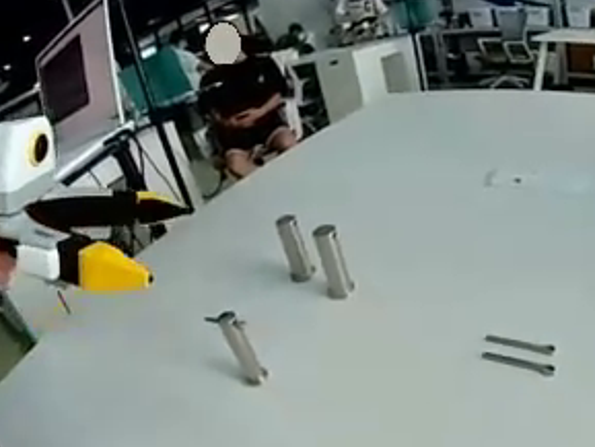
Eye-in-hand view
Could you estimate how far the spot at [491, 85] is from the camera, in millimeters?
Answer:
Around 4336 mm
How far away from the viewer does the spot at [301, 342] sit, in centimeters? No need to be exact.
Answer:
Around 34 cm
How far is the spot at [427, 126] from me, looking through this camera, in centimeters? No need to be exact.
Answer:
Around 81 cm
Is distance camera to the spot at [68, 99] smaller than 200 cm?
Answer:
Yes
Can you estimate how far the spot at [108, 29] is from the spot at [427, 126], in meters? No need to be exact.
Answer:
Around 0.60 m
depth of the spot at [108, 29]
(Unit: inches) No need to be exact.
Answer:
Around 25 in
